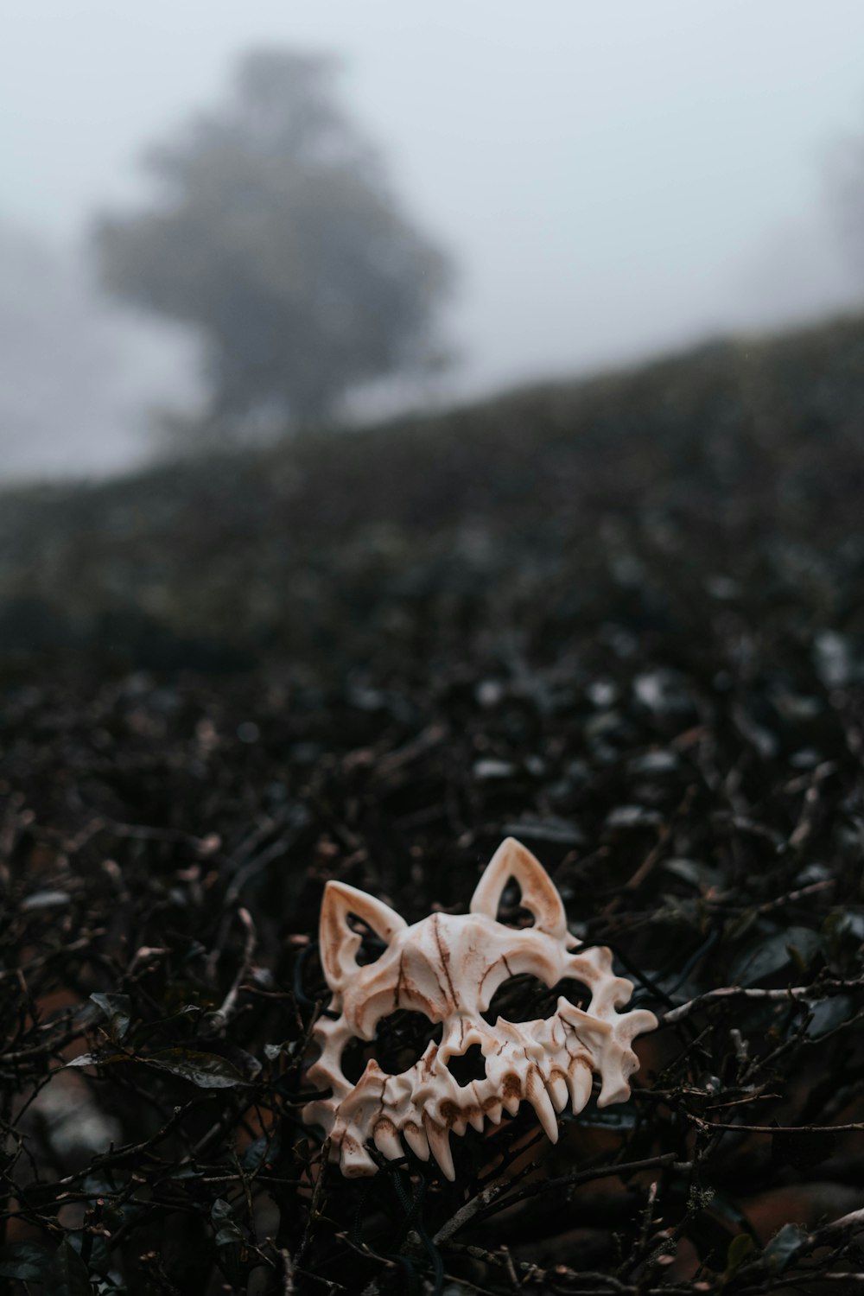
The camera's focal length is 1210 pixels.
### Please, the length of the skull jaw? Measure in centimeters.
15.2 centimeters

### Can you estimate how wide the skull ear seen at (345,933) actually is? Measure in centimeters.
4.1 centimeters

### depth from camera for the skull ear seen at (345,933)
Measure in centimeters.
68.5 centimeters

